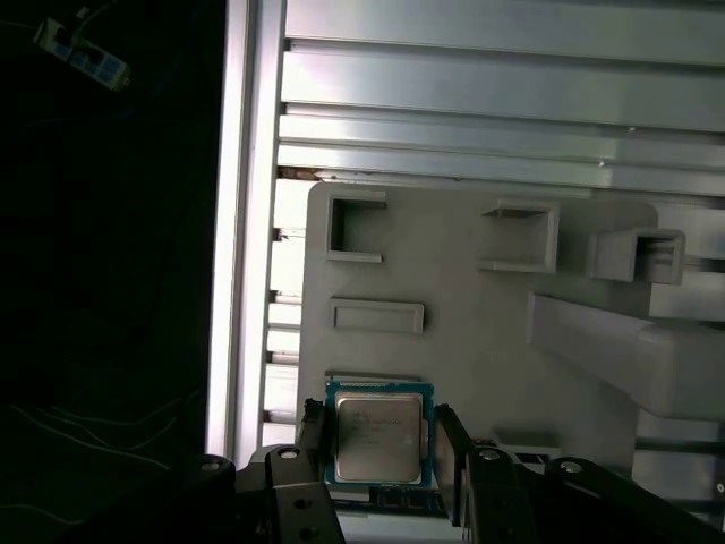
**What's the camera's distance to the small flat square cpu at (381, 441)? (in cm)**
In camera coordinates, the small flat square cpu at (381, 441) has a depth of 15.4 cm.

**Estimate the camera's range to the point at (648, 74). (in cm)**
The point at (648, 74) has a depth from the camera of 27.6 cm.

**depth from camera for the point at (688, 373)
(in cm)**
The distance from the camera to the point at (688, 373) is 14.1 cm.

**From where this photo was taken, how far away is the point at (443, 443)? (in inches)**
The camera sees the point at (443, 443) at a depth of 5.3 in.

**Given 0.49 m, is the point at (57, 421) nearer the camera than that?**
no

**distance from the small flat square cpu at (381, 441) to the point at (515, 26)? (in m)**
The distance from the small flat square cpu at (381, 441) to the point at (515, 26) is 0.261 m.

